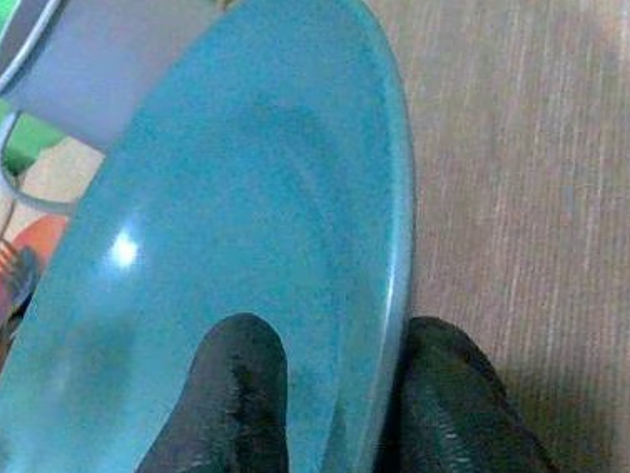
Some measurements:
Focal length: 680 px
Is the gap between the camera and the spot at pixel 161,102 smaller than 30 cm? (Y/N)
Y

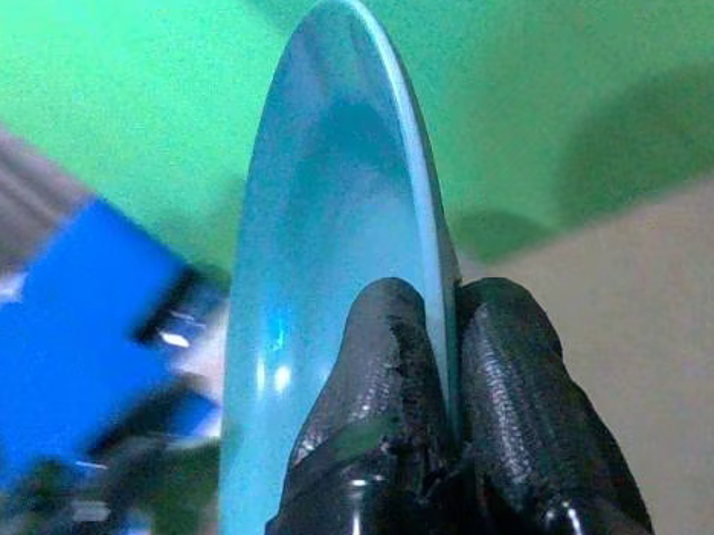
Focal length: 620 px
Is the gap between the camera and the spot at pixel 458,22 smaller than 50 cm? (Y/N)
Y

